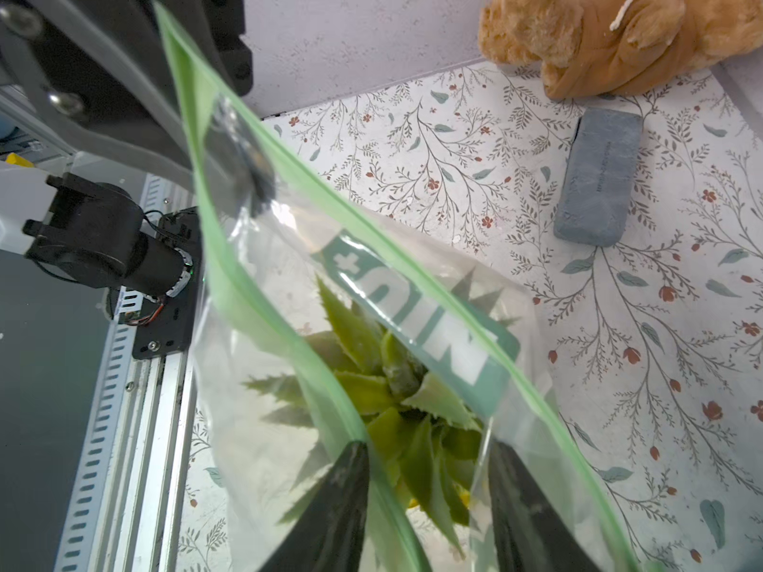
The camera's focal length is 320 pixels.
[request] What lateral and vertical jog brings the TCP onto the line toward the green zip strip @ [300, 177]? Use millimeters. Reply in plain English.
[reply] Correction is 34mm to the left and 73mm up.
[request] What's the along-axis gap between the gripper tips and the green zip strip @ [300, 177]? Use millimeters. Reply in plain English.
[reply] It's 23mm.
